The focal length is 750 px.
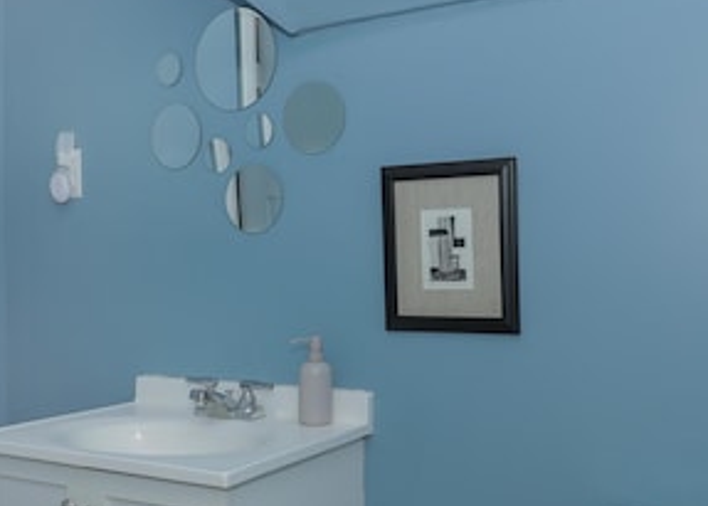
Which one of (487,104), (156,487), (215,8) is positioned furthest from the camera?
(215,8)

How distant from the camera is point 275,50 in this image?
1.82 m

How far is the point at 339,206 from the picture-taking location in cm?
171

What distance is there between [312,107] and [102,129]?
0.67m

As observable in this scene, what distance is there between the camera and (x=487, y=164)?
59.8 inches

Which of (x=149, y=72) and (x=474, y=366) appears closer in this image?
(x=474, y=366)

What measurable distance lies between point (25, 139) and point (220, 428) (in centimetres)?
110

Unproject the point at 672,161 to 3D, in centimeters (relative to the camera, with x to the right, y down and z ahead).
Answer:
(59, -16, 137)

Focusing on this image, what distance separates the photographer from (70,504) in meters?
1.40

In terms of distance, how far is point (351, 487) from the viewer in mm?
1590

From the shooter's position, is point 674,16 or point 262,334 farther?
point 262,334

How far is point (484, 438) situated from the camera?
150cm

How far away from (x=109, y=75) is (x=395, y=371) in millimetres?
1141

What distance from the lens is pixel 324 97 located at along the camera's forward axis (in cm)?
174

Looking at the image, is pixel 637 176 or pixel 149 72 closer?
pixel 637 176

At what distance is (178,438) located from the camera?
1734mm

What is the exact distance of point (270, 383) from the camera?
177cm

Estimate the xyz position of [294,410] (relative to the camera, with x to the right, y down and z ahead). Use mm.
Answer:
(-135, 372, 1713)

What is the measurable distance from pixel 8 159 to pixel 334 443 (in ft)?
4.57

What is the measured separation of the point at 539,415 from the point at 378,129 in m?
0.71

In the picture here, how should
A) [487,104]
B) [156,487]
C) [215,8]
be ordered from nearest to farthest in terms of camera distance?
[156,487]
[487,104]
[215,8]

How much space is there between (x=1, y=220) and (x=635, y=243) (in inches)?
70.4

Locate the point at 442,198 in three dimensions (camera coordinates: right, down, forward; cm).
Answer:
(19, -11, 157)
